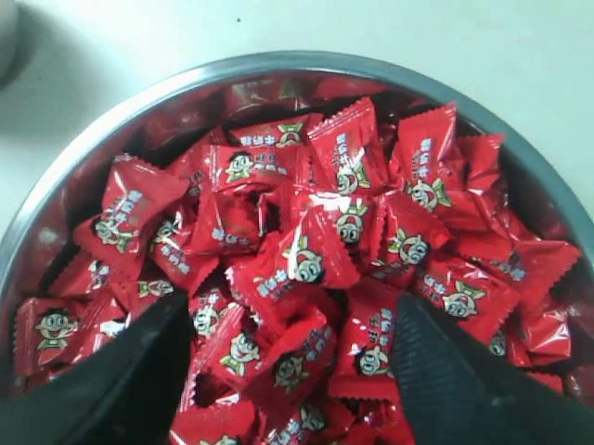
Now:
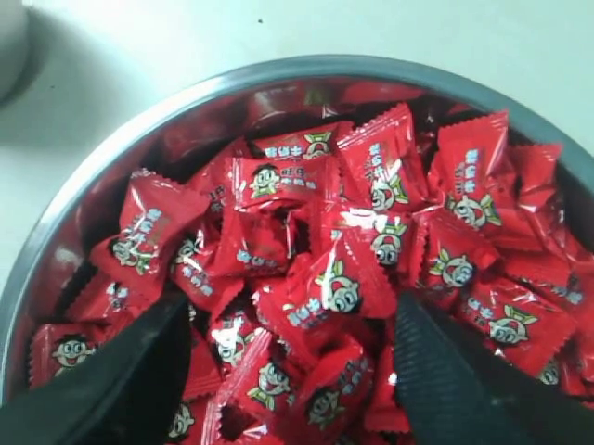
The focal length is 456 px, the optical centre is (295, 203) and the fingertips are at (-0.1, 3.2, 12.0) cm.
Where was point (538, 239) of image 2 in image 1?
[484, 219]
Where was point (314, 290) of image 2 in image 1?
[281, 263]
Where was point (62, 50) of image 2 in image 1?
[50, 43]
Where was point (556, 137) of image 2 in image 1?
[499, 127]
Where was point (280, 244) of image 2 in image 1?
[252, 223]
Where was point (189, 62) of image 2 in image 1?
[173, 56]
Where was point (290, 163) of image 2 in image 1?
[263, 151]
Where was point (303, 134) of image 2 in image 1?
[276, 125]
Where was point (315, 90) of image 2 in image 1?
[288, 84]
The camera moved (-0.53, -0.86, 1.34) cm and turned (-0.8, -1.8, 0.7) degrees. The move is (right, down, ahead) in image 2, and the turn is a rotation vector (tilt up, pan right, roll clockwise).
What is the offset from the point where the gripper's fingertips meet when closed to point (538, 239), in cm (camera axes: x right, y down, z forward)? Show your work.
Match in image 1: (484, 219)
Lens distortion: small
Without the rotation = (484, 219) rotated by (0.8, 1.8, -0.7) degrees = (501, 210)
Shift in x = 501 − 538 = -37 px
Pixels from centre = 501 − 295 = 206 px
Depth = (focal length × move right − pixels from centre × move ahead) ÷ shift = (456 × (-0.53) − 206 × 1.34) ÷ (-37) = (-241.68 − 276.04) ÷ (-37) = -517.72 ÷ (-37) = 14.0 cm
Right of the camera = (x − centre x) × depth ÷ focal length = (538 − 295) × 14.0 ÷ 456 = 7.5 cm
Down from the camera = (y − centre y) × depth ÷ focal length = (239 − 203) × 14.0 ÷ 456 = 1.1 cm
From the fingertips = (right, down, depth) − fingertips = (7.5, 1.1, 14.0) − (-0.1, 3.2, 12.0) = (7.6, -2.1, 2.0) cm
Between the fingers? no
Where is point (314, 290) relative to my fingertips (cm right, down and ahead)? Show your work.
Match in image 1: (281, 263)
Lens distortion: small
Without the rotation = (281, 263) rotated by (0.8, 1.8, -0.7) degrees = (296, 257)
Shift in y = 257 − 290 = -33 px
Pixels from centre = 257 − 203 = 54 px
Depth = (focal length × move down − pixels from centre × move ahead) ÷ shift = (456 × (-0.86) − 54 × 1.34) ÷ (-33) = (-392.16 − 72.36) ÷ (-33) = -464.52 ÷ (-33) = 14.1 cm
Right of the camera = (x − centre x) × depth ÷ focal length = (314 − 295) × 14.1 ÷ 456 = 0.6 cm
Down from the camera = (y − centre y) × depth ÷ focal length = (290 − 203) × 14.1 ÷ 456 = 2.7 cm
From the fingertips = (right, down, depth) − fingertips = (0.6, 2.7, 14.1) − (-0.1, 3.2, 12.0) = (0.7, -0.5, 2.1) cm
Between the fingers? no
